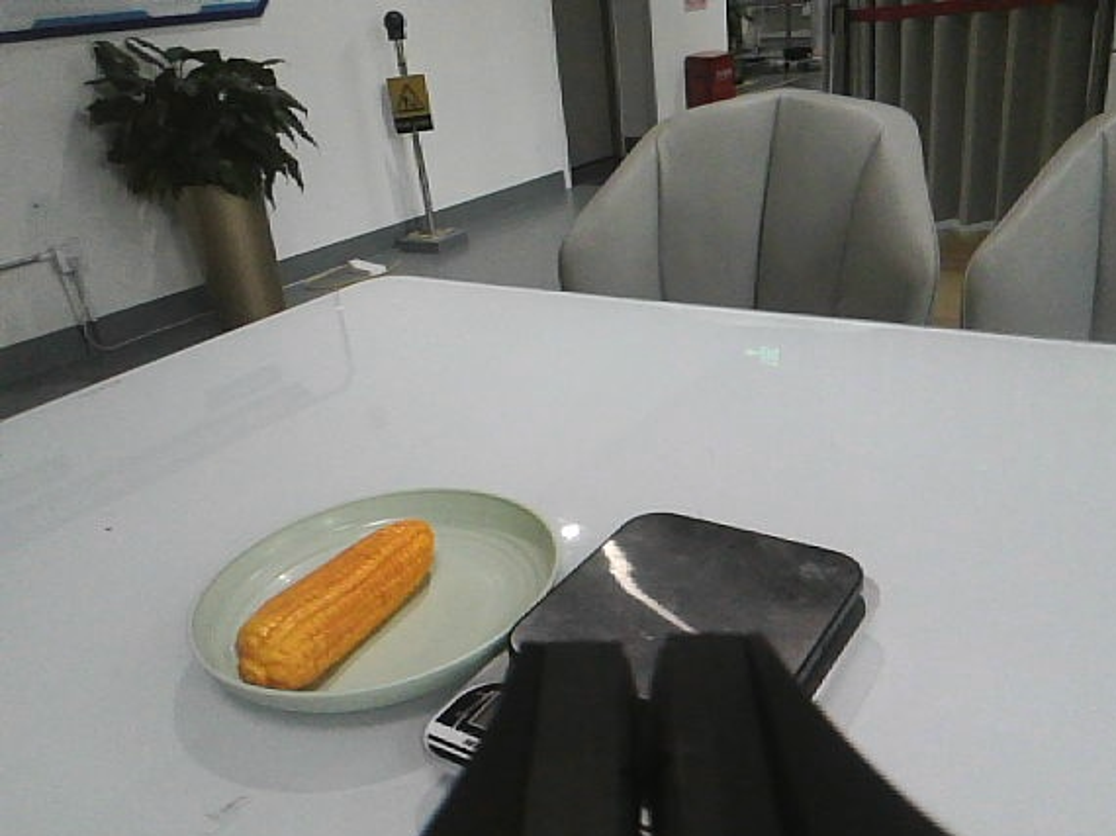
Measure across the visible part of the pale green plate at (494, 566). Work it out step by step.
True size ≈ 19.0 cm
Edges: (198, 657), (555, 545)
Size in pixels = sqrt((555 - 198)^2 + (657 - 545)^2) = 374 px
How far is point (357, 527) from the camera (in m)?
0.605
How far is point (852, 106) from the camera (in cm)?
118.6
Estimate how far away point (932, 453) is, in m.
0.664
